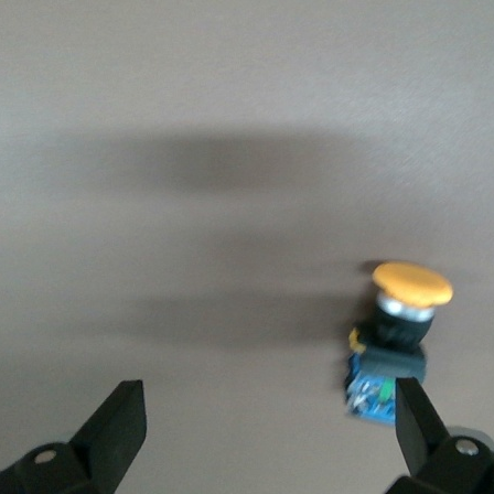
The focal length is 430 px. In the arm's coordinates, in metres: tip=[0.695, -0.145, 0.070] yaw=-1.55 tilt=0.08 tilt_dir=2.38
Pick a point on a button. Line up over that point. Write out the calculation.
Button: pixel (397, 339)
Spot straight below the gripper: (284, 316)
Error right in the image ≈ 0.058 m
Error up in the image ≈ -0.002 m
Image right, in the arm's axes = (cos(yaw), sin(yaw)) = (cos(-1.55), sin(-1.55)) = (0.021, -1.000)
Image up, in the arm's axes = (-sin(yaw), cos(yaw)) = (1.000, 0.021)
Move = error right × image right + error up × image up = 0.058 × (0.021, -1.000) + (-0.002) × (1.000, 0.021) = (-0.001, -0.058) m
New position = tip + move = (0.695, -0.145) + (-0.001, -0.058) = (0.694, -0.203) m
Length of the move = √((-0.001)² + (-0.058)²) = 0.058 m
Lined up before moving (within 0.02 m)? 0.058 ≥ 0.02, so no
